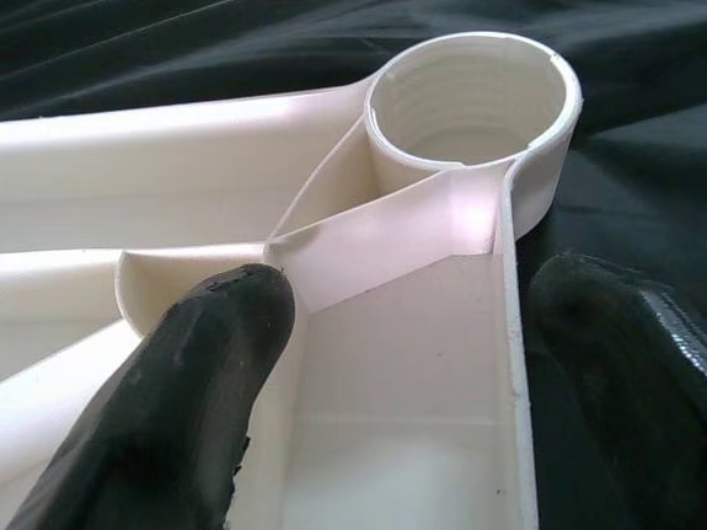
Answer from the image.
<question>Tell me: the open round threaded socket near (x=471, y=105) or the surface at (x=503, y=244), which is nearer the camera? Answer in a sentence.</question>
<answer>Of the open round threaded socket near (x=471, y=105) and the surface at (x=503, y=244), the lower depth value goes to the surface at (x=503, y=244).</answer>
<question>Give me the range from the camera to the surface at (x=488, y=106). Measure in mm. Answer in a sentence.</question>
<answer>Relative to the camera, the surface at (x=488, y=106) sits at a depth of 200 mm.</answer>
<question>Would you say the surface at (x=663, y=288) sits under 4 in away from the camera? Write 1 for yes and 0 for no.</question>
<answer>1</answer>
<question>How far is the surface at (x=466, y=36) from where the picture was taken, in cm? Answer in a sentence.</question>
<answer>In camera coordinates, the surface at (x=466, y=36) has a depth of 18.4 cm.</answer>
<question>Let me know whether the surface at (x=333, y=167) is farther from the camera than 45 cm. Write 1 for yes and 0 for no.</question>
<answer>0</answer>
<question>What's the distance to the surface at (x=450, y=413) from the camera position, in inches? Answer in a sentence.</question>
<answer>In camera coordinates, the surface at (x=450, y=413) has a depth of 5.9 in.</answer>
